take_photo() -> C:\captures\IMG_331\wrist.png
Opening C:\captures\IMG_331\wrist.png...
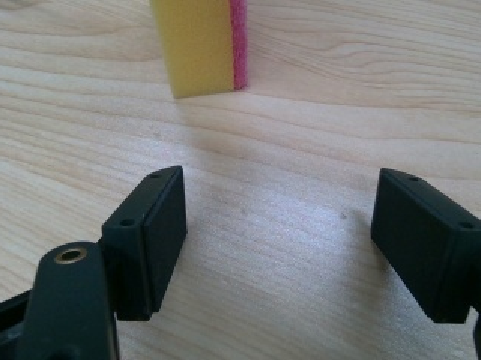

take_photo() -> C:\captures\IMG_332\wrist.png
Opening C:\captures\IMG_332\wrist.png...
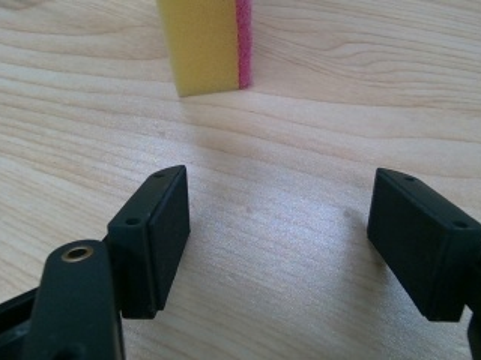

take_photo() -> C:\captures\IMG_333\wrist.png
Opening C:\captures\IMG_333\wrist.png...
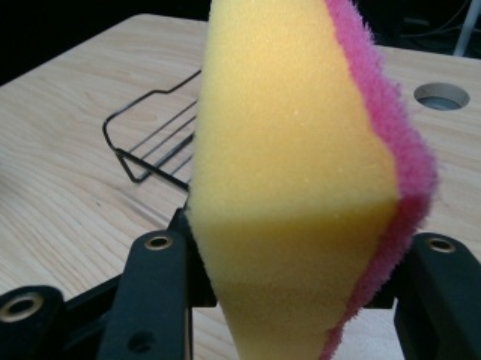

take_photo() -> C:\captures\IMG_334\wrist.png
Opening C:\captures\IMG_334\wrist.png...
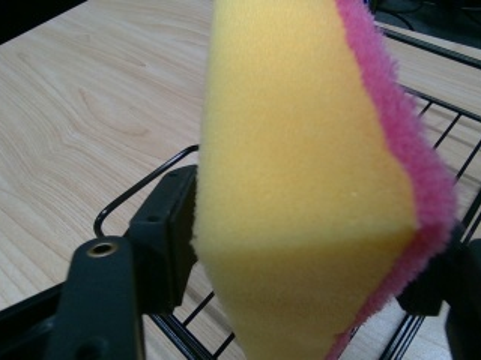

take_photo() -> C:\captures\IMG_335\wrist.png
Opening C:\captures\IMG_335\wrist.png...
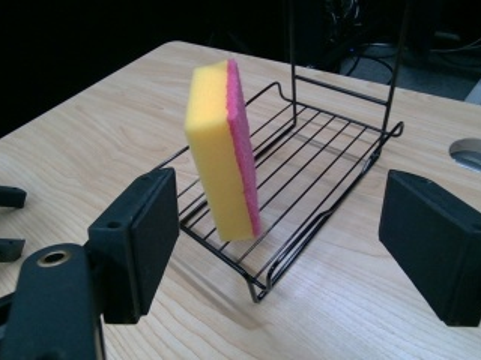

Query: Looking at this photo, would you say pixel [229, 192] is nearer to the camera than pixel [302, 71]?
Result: yep
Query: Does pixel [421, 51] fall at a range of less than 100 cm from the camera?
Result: nope
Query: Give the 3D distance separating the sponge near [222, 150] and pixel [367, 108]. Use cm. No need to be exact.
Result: roughly 27 cm
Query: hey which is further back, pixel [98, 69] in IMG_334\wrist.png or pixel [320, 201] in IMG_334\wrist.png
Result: Pixel [98, 69] in IMG_334\wrist.png, it's more distant.
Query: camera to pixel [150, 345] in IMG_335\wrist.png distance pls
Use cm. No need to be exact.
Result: I'd say 24 cm.
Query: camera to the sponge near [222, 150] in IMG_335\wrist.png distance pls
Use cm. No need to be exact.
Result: 18 cm from the camera.
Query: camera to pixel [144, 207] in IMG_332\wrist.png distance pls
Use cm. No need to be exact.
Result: Roughly 7 cm.
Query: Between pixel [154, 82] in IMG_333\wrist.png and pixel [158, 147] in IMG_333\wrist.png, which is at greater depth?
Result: My answer is pixel [154, 82] in IMG_333\wrist.png.
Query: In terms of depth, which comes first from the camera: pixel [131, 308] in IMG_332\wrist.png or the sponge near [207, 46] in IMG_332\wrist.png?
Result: Should be pixel [131, 308] in IMG_332\wrist.png.
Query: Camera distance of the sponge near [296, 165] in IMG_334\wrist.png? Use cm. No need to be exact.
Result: About 4 cm.
